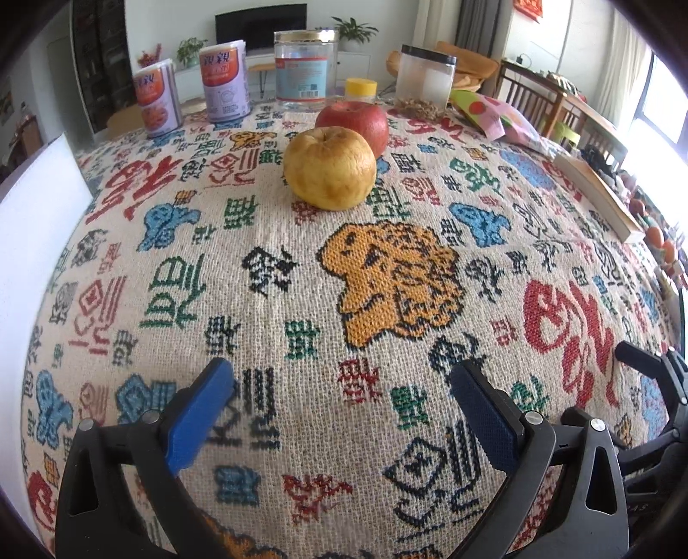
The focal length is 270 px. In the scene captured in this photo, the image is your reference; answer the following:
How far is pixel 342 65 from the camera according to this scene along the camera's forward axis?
1844 mm

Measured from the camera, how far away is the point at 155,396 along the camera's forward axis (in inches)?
4.07

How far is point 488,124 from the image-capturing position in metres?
0.290

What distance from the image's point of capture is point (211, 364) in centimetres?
9.5

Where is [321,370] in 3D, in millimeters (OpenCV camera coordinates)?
(-9, 41, 122)

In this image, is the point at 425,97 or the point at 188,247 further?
the point at 425,97

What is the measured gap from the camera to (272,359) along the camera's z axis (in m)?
0.121

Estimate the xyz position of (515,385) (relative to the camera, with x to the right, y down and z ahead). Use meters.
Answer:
(0.098, 0.057, 0.117)

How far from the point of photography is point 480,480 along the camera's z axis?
89mm

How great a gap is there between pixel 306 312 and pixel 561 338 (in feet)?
0.570

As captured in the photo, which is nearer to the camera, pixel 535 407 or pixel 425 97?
pixel 535 407

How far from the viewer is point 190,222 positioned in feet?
0.567

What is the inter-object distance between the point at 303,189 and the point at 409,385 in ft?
0.432

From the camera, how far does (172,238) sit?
16.5 centimetres

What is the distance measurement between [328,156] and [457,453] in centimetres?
17.7

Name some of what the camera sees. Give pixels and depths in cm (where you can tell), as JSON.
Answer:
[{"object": "patterned tablecloth", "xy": [301, 275], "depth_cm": 15.3}, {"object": "yellow fruit", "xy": [330, 168], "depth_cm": 14.9}, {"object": "red apple", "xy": [354, 124]}]

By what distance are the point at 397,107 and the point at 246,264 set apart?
34.3cm
